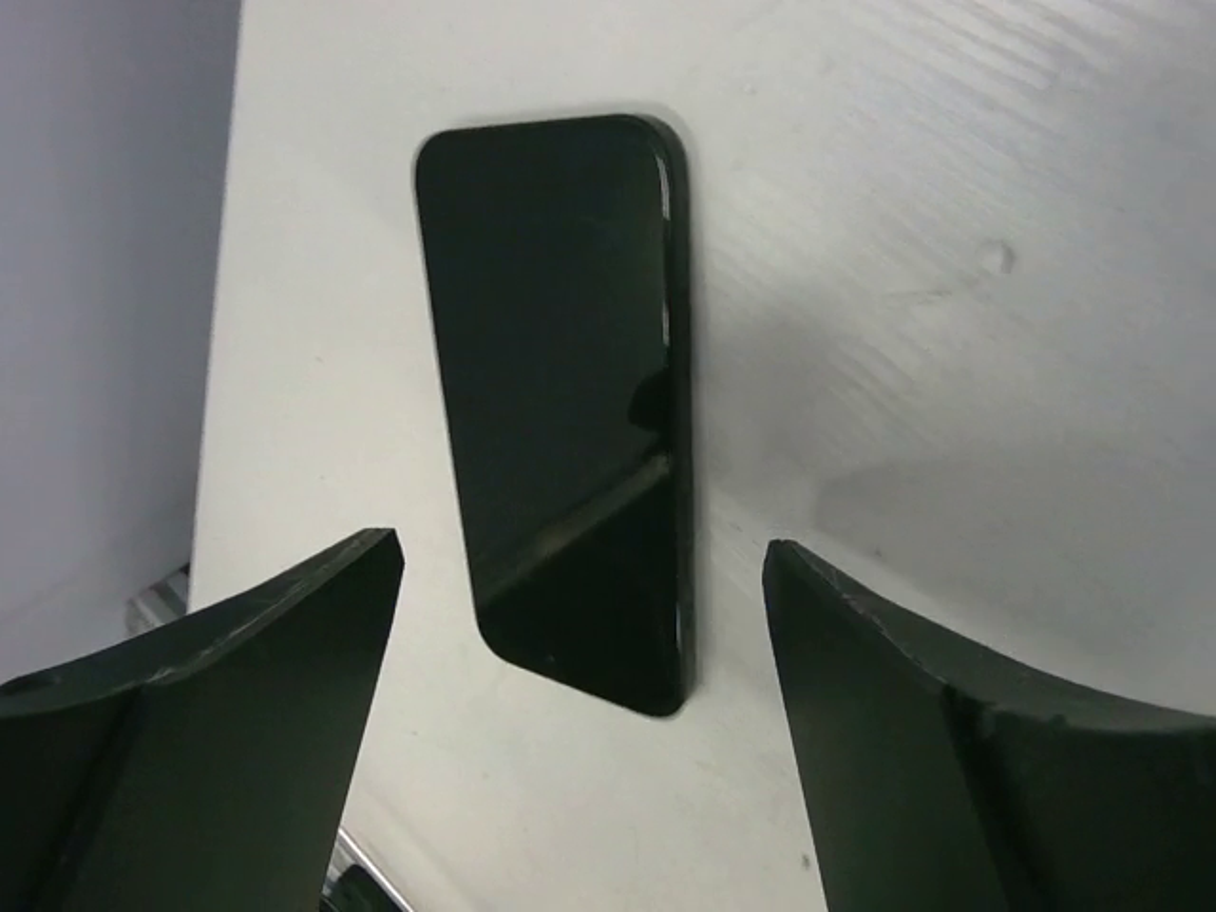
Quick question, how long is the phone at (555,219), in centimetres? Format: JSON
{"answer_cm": 15.0}
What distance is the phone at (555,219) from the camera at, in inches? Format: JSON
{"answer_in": 6.4}
